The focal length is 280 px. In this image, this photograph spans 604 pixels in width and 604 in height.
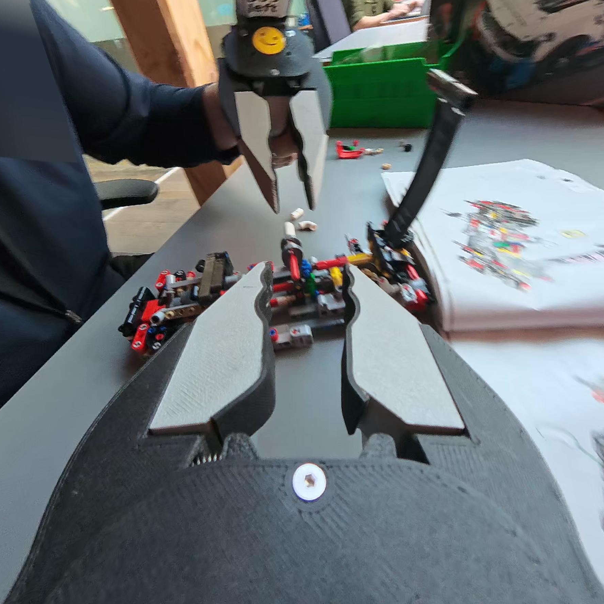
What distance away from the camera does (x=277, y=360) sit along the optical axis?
8.16 inches

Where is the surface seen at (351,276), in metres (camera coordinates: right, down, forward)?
(0.022, -0.012, 0.122)

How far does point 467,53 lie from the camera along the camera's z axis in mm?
529

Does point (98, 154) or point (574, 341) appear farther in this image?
point (98, 154)

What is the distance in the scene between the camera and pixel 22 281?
0.27 m

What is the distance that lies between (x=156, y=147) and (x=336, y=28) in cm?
121.6

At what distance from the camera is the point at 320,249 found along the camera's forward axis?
29.0 centimetres

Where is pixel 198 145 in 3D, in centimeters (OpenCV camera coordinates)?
(-13.7, -20.9, 36.2)

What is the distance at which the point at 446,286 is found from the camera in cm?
19.4

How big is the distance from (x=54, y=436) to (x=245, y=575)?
0.737 feet

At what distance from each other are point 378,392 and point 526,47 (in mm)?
729

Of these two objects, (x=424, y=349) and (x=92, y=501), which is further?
(x=424, y=349)

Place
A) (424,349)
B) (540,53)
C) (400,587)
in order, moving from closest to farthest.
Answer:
(400,587)
(424,349)
(540,53)

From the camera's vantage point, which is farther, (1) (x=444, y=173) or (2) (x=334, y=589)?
(1) (x=444, y=173)

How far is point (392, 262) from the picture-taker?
189 mm

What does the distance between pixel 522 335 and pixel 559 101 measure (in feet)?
1.89

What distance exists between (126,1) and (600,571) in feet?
4.10

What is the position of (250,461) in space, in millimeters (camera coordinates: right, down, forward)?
(-10, 32, 56)

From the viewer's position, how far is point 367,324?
93 mm

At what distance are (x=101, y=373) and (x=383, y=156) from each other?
0.46 m

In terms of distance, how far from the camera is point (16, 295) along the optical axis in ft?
0.87

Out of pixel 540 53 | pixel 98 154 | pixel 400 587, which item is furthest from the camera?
pixel 540 53

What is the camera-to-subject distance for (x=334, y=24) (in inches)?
42.49
